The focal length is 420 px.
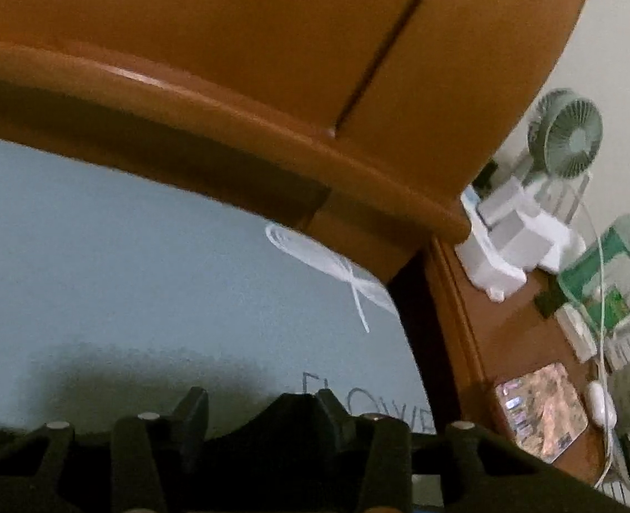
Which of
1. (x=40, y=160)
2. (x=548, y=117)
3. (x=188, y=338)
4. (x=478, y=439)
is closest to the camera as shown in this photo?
(x=478, y=439)

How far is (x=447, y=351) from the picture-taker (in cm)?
28.6

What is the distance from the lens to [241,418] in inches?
6.47

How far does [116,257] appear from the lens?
0.665ft

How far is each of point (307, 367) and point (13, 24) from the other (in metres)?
0.281

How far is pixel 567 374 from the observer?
31.0cm

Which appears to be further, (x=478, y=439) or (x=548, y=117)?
(x=548, y=117)

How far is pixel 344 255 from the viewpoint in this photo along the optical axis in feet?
1.056

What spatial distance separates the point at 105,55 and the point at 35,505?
24.3 centimetres

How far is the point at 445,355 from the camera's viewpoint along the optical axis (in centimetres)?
28.7

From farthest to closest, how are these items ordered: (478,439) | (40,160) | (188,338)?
(40,160) → (188,338) → (478,439)

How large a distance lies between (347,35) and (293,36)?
3.2cm

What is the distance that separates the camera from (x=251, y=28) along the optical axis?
219 millimetres

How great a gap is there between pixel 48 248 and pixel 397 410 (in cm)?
21.4

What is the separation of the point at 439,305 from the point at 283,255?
0.131m

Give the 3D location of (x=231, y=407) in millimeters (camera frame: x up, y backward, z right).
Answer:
(-64, -166, -35)

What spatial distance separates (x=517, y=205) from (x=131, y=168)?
12.51 inches

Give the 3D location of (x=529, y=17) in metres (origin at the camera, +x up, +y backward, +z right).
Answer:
(0.165, -0.220, 0.151)

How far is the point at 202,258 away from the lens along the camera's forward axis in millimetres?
233

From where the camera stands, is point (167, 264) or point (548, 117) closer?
point (167, 264)

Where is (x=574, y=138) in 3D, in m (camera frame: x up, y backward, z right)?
(0.123, -0.344, 0.262)

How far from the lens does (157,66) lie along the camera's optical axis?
0.221 metres
